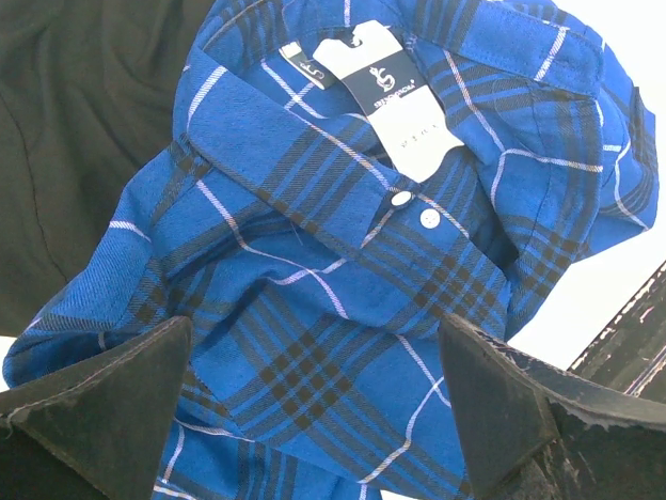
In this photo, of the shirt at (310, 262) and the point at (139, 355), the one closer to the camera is the point at (139, 355).
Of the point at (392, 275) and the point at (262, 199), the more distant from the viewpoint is the point at (392, 275).
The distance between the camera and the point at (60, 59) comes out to 0.250 metres.
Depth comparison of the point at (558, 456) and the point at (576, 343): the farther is the point at (576, 343).
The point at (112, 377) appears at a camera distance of 0.094 metres.
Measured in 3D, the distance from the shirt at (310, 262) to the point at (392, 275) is 0.049 metres.
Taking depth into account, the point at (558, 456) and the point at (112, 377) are 0.093 metres apart.
